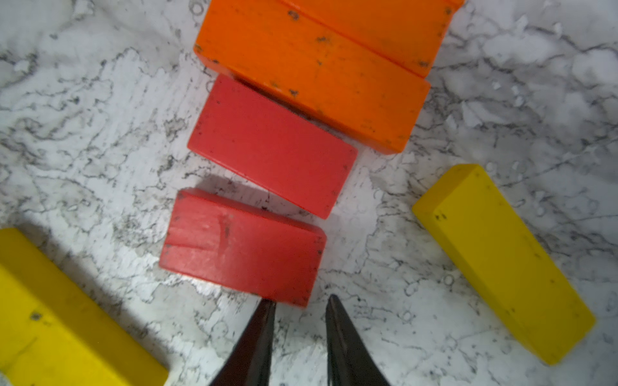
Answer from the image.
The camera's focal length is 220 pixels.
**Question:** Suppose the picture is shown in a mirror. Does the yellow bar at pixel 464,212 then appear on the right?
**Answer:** No.

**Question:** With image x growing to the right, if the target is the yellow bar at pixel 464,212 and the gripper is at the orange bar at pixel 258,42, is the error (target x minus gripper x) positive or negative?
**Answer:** Positive.

